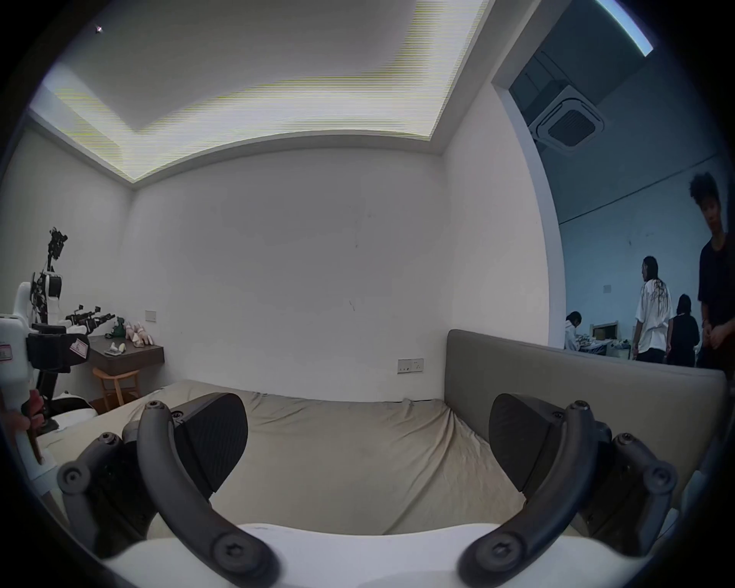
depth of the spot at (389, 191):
55.7in
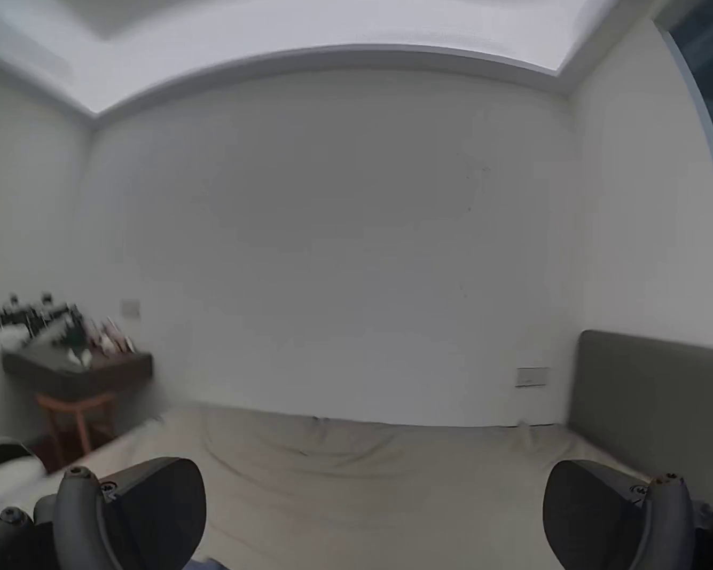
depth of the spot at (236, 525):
21.8in
